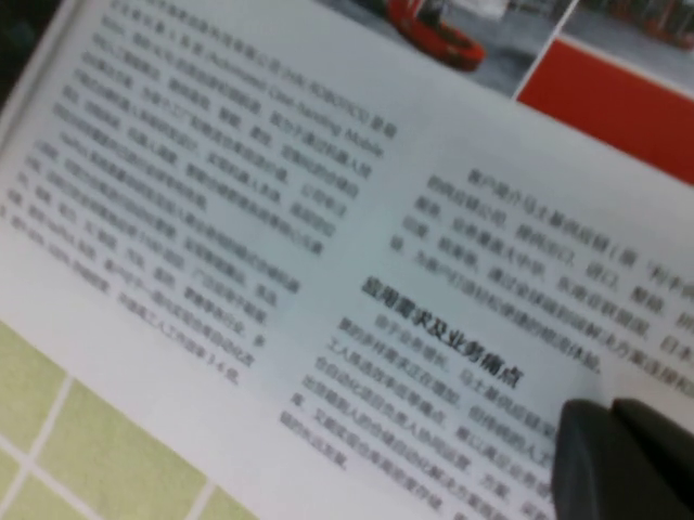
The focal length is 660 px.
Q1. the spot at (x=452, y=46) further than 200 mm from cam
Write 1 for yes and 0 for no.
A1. 0

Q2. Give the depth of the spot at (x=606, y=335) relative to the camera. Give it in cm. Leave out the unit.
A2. 12.9

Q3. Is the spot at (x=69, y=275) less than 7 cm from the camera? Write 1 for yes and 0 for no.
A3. 0

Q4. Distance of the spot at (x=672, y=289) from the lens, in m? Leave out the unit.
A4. 0.126

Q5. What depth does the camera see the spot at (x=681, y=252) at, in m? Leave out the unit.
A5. 0.126

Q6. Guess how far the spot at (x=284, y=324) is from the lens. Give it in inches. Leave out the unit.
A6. 5.9

